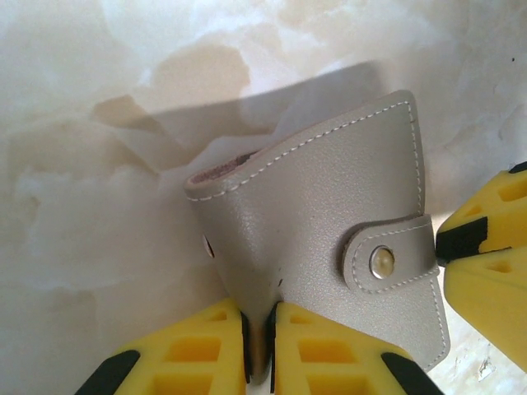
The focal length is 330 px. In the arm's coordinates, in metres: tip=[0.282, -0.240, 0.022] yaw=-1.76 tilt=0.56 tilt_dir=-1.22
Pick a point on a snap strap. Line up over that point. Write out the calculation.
Snap strap: at (388, 262)
Going straight down, the gripper lands at: (260, 318)
Gap right in the image ≈ 0.038 m
Gap up in the image ≈ 0.014 m
Image right, in the arm's axes = (cos(yaw), sin(yaw)) = (cos(-1.76), sin(-1.76)) = (-0.188, -0.982)
Image up, in the arm's axes = (-sin(yaw), cos(yaw)) = (0.982, -0.188)
Move = gap right × image right + gap up × image up = 0.038 × (-0.188, -0.982) + 0.014 × (0.982, -0.188) = (0.007, -0.040) m
Target = tip + move = (0.282, -0.240) + (0.007, -0.040) = (0.289, -0.280) m
Length of the move = √(0.007² + (-0.040)²) = 0.041 m
Lined up before the move (within 0.02 m)? 0.041 ≥ 0.02, so no
